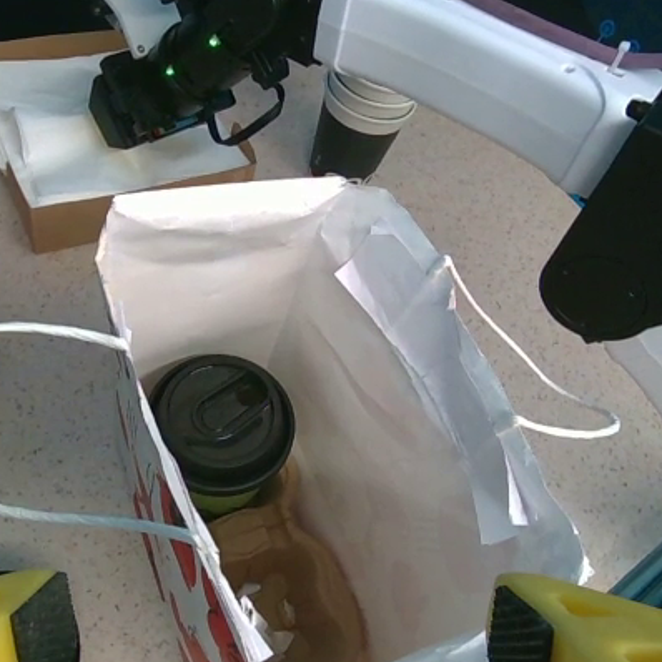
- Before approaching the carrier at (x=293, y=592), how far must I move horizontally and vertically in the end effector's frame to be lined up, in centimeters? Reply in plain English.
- Aligning the claw with the carrier at (x=293, y=592) in the gripper frame takes 1 cm right and 26 cm down.
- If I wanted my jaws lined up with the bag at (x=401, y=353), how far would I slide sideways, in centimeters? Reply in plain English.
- The side-to-side move that centers the gripper on the bag at (x=401, y=353) is 6 cm right.
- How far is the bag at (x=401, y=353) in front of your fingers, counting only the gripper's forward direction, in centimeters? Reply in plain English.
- The approach-axis offset between the TCP and the bag at (x=401, y=353) is 22 cm.
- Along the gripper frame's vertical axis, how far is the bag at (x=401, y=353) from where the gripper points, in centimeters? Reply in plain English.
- The up/down move of the end effector in its own frame that lines it up with the bag at (x=401, y=353) is 6 cm down.
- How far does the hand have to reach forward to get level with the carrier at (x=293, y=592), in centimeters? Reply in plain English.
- The along-axis distance from the fingertips to the carrier at (x=293, y=592) works out to 25 cm.
